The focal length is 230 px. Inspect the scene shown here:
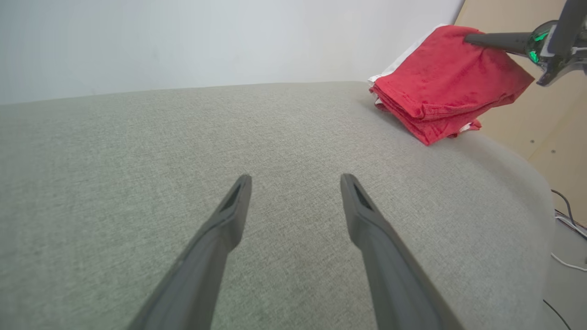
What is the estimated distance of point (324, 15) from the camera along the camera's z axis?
63.0 cm

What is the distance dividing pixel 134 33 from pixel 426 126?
535 millimetres

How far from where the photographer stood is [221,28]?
497 millimetres

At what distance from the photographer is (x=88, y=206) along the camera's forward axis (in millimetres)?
125

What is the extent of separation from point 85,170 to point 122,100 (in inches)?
5.40

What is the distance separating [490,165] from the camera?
1.006 feet

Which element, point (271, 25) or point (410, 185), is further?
point (271, 25)

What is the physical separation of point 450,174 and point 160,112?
1.078 ft

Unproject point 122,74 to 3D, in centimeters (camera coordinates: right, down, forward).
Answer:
(-33.8, -16.5, 43.5)

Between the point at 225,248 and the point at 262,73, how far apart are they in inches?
23.72

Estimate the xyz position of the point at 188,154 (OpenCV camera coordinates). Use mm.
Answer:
(-83, -3, 180)

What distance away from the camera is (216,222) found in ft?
0.250

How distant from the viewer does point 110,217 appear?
4.80 inches

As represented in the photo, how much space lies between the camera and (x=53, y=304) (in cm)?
8.5

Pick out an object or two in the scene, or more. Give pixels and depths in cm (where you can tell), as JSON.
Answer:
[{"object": "beige board", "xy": [551, 114]}, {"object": "garment", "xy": [448, 78], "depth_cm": 30.4}]

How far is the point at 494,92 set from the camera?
277 mm

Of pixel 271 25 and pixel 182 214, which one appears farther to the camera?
pixel 271 25

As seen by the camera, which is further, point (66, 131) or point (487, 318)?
point (66, 131)
